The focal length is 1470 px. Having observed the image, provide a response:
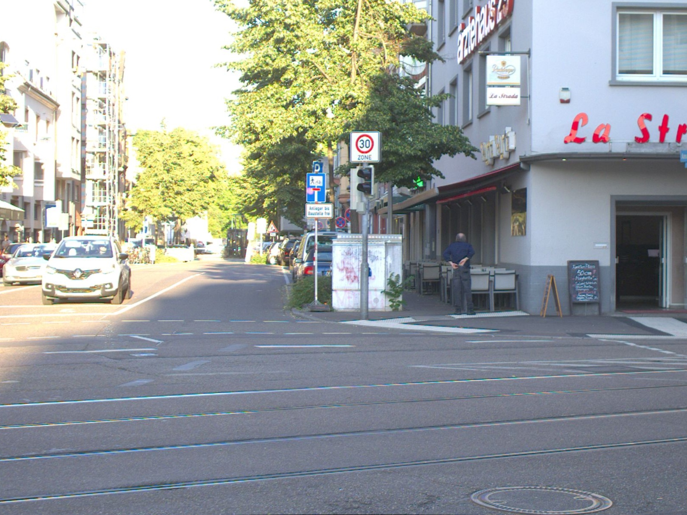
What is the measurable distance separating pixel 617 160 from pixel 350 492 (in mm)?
20966

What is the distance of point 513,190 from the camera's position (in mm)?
34111

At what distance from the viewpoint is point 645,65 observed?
101ft

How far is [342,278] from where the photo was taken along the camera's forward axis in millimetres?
34370

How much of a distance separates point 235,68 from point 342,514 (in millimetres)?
26202

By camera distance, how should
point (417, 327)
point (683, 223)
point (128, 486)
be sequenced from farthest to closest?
point (683, 223)
point (417, 327)
point (128, 486)

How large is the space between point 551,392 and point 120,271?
65.8 ft

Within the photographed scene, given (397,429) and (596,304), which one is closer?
(397,429)

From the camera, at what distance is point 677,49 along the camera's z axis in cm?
3033

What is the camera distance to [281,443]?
10853 mm

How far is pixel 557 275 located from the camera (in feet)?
98.7

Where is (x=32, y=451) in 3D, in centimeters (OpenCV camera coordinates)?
(-213, 132, 1009)

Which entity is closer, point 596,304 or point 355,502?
point 355,502

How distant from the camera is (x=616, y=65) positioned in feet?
98.6

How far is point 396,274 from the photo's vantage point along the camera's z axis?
103ft

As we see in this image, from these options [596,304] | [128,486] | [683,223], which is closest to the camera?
[128,486]

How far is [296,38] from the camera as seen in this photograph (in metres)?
32.7

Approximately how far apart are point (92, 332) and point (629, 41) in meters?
13.0

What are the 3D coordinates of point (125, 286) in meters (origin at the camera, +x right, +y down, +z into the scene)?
(-4.89, 0.65, 32.99)

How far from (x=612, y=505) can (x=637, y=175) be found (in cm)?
2250

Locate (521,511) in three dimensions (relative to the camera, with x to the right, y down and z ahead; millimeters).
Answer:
(964, 1372, 7987)

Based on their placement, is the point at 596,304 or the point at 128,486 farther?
the point at 596,304

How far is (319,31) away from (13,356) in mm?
17400
